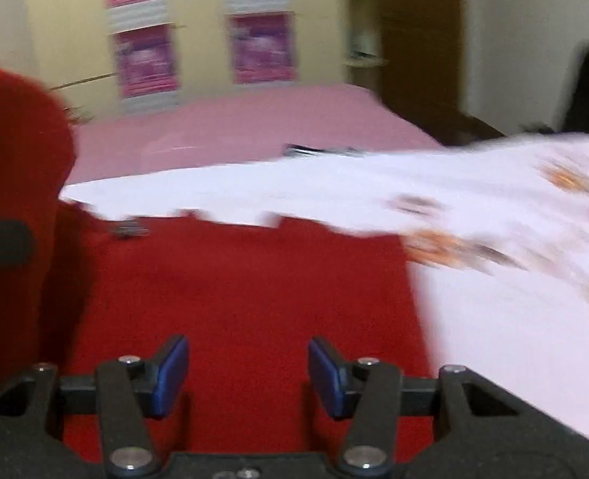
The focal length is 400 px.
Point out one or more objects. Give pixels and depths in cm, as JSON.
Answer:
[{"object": "pale pink floral bedsheet", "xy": [527, 294], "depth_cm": 25.1}, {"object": "pink bedspread", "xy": [239, 129], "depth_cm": 136.1}, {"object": "red knitted sweater", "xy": [239, 305], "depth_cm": 21.0}]

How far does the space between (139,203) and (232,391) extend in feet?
0.950

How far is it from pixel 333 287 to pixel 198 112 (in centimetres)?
155.8

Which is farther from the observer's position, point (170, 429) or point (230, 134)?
point (230, 134)

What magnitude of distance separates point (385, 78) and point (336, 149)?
2134 mm

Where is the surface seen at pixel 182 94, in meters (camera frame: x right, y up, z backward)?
(-0.698, 0.939, -2.351)

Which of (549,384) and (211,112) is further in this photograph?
(211,112)

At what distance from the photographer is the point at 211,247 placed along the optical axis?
297 millimetres

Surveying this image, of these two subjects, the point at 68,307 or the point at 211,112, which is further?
the point at 211,112

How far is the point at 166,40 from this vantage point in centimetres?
214.5

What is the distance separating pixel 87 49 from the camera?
2056 millimetres

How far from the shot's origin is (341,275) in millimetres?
262

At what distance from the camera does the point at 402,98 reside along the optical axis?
3000mm

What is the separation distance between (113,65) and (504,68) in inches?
109.68

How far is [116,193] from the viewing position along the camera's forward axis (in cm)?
42.4

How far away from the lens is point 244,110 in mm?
1587

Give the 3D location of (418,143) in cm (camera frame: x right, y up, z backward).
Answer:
(38.9, 29.8, -116.6)

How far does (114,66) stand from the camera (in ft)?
7.082
